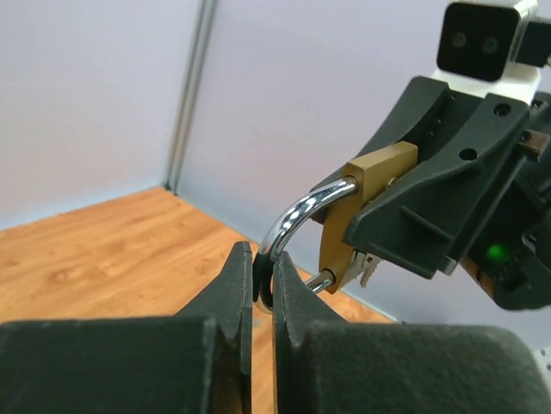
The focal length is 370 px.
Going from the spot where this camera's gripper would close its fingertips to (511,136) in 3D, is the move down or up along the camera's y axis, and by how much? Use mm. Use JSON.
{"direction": "up", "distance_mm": 54}

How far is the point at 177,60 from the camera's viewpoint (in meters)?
0.785

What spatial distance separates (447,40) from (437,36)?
19.64 inches

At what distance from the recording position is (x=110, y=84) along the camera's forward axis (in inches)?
26.33

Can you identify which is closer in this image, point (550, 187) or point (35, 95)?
point (550, 187)

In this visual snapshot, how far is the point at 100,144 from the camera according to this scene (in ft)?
2.320

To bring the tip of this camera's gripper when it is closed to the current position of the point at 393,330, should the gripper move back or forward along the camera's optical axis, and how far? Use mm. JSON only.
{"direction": "back", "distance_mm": 114}

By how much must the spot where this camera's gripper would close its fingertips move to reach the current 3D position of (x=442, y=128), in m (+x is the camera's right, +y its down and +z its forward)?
(0.095, -0.063, 0.055)

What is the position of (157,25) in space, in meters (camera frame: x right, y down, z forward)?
(-0.224, -0.345, 0.702)

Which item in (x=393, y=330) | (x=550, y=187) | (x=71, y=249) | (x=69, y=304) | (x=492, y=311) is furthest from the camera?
(x=492, y=311)

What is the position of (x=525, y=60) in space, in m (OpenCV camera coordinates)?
(0.136, -0.079, 0.203)

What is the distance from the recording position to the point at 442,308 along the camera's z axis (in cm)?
75.1

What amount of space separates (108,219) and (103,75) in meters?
0.266

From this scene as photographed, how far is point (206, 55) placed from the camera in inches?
33.97

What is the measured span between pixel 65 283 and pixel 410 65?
2.220 ft

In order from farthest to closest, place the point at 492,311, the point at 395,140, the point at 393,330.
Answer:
the point at 492,311
the point at 395,140
the point at 393,330

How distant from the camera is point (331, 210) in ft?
0.543

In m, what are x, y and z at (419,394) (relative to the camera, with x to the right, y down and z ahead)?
(0.012, 0.016, 0.031)

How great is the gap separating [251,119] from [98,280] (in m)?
0.478

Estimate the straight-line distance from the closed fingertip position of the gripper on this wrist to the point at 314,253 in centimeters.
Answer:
71.5

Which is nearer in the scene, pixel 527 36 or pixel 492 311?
pixel 527 36

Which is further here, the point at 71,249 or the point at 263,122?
the point at 263,122

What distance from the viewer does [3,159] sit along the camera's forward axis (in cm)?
56.2

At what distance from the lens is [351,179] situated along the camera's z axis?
0.159m

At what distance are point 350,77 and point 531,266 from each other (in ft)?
1.796

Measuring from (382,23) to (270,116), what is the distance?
28.6 cm

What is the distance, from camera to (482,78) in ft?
0.708
